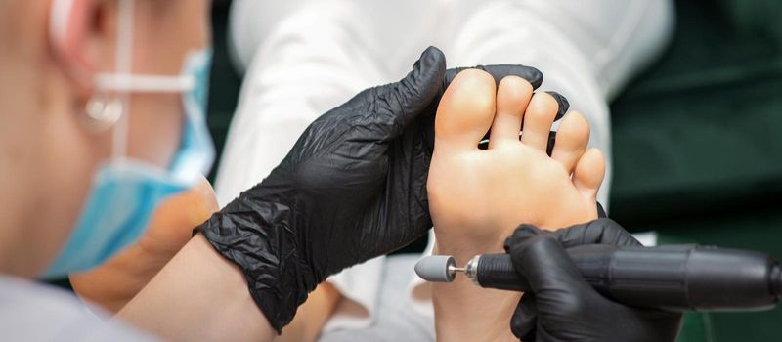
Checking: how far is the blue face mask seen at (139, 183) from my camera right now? 0.771 metres
